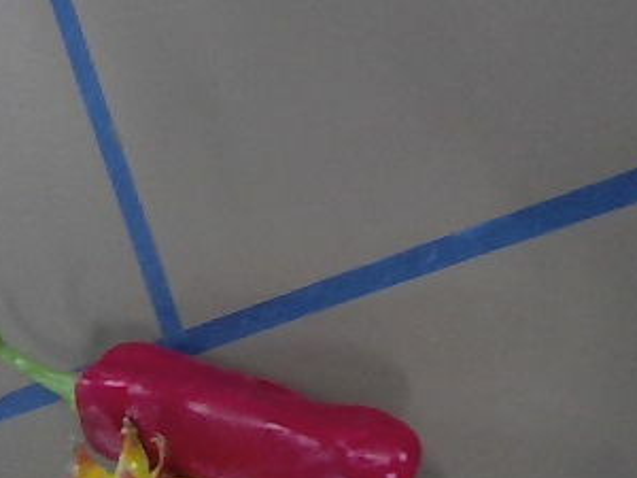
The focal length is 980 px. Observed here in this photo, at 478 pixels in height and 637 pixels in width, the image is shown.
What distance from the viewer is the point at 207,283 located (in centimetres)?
35.9

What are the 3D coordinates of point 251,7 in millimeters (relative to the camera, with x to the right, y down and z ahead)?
(-24, -82, 341)

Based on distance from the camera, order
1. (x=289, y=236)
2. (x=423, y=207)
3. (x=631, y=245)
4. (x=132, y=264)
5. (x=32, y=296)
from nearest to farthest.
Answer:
1. (x=631, y=245)
2. (x=423, y=207)
3. (x=289, y=236)
4. (x=132, y=264)
5. (x=32, y=296)

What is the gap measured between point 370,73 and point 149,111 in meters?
0.091

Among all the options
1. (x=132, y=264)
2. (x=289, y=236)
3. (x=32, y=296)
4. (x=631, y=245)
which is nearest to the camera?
(x=631, y=245)

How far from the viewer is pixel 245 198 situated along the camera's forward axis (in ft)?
1.144

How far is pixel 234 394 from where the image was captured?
0.320 metres

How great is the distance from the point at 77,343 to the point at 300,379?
9.8 centimetres

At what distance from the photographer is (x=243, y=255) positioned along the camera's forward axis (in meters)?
0.351

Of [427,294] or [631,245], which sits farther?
[427,294]

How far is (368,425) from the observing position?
0.303 m

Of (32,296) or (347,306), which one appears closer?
(347,306)

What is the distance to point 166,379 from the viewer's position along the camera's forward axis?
1.080ft

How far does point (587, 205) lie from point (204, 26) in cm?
15.1

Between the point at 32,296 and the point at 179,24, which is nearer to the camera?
the point at 179,24

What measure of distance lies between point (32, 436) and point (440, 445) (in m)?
0.174

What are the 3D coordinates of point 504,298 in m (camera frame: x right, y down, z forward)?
(0.058, 0.019, 0.308)

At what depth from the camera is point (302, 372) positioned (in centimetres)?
34.4

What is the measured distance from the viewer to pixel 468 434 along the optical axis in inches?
12.50

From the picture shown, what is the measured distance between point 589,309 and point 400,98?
90mm

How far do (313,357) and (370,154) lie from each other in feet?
0.240

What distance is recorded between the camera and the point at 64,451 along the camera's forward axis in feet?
1.302

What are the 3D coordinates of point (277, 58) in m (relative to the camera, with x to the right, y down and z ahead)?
(-0.014, -0.063, 0.338)
